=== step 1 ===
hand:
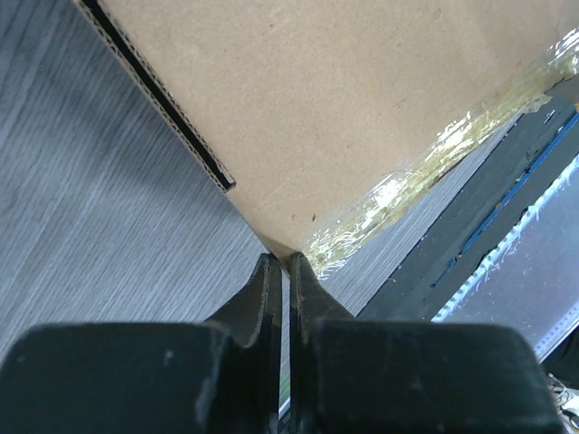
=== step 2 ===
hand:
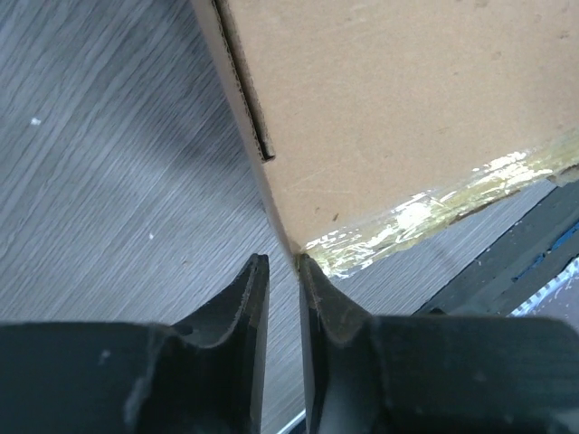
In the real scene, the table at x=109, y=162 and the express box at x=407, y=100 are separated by 0.131 m, point to point.
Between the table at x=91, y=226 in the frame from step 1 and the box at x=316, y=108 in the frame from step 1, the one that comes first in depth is the box.
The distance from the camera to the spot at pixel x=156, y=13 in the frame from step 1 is 0.084 m.
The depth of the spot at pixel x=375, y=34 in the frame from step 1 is 0.105 m.
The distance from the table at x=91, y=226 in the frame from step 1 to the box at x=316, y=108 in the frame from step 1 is 0.120 m.
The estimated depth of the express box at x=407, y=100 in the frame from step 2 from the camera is 0.118 m.
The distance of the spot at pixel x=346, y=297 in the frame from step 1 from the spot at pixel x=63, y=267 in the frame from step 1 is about 0.192 m.
